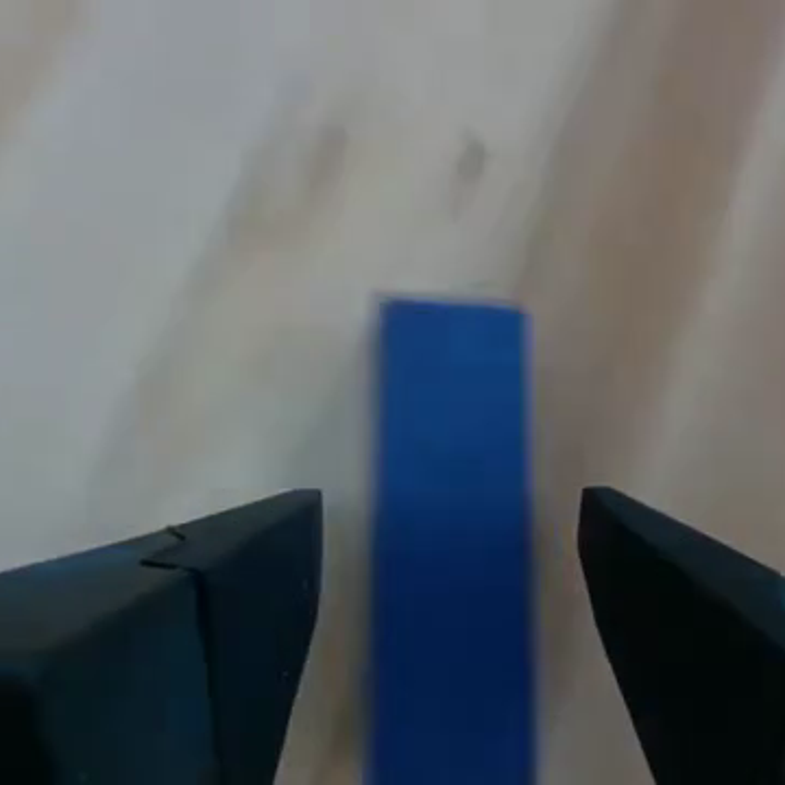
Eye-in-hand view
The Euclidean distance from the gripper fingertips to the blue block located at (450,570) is 8 mm.
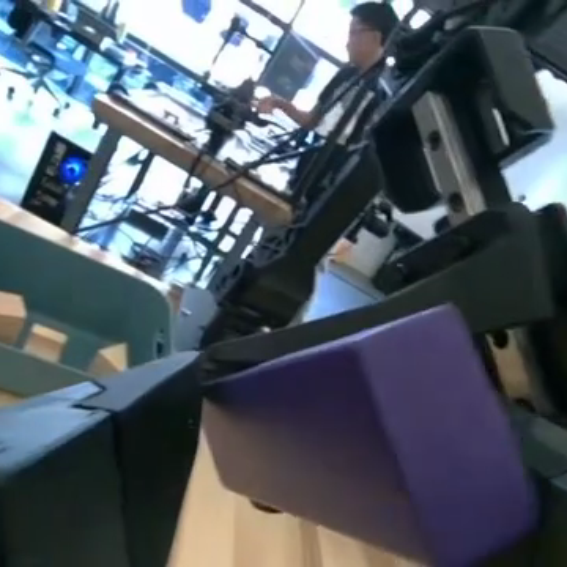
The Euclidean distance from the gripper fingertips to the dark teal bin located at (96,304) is 429 mm.
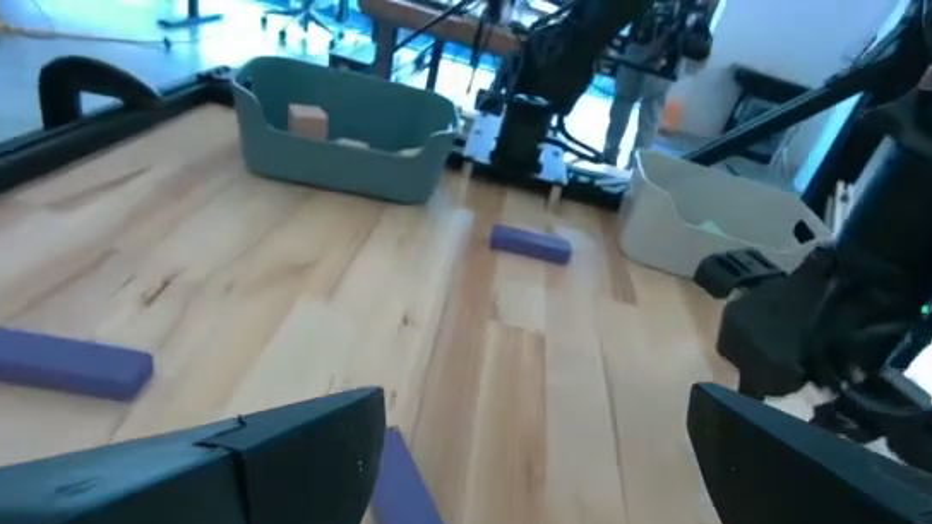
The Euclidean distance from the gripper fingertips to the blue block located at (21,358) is 279 mm.
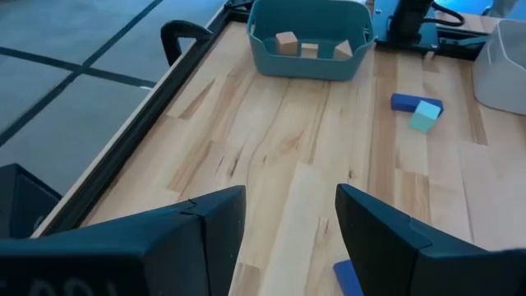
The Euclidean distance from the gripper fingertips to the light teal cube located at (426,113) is 363 mm.
